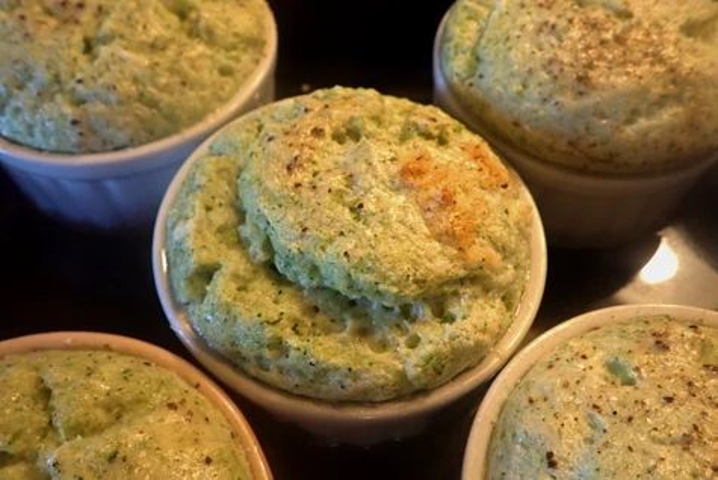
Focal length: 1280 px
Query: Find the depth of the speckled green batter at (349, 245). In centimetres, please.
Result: 29.2 cm
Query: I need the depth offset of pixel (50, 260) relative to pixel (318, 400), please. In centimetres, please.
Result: 7.5 cm
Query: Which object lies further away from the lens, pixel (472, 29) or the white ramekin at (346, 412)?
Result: pixel (472, 29)
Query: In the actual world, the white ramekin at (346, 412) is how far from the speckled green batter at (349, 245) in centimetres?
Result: 3.8 cm
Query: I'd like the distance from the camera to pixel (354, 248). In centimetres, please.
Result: 29.1 cm
